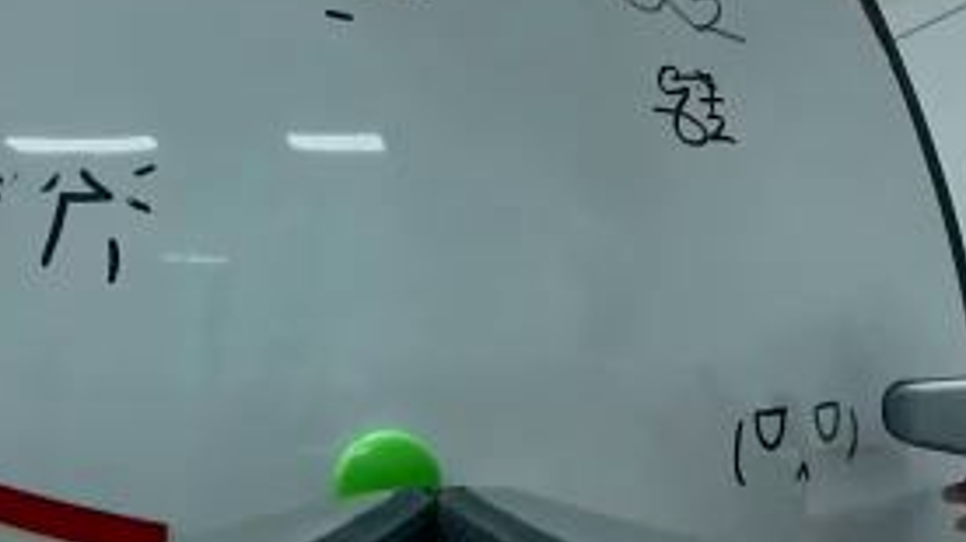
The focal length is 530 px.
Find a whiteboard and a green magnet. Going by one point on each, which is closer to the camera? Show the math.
Whiteboard: pixel (211, 64), depth ≈ 16.7 cm
Green magnet: pixel (383, 459), depth ≈ 14.3 cm
Comparison: 14.3 < 16.7
Closer: green magnet
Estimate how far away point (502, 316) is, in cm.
17.0
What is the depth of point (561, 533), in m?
0.085
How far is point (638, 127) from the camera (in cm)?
21.5
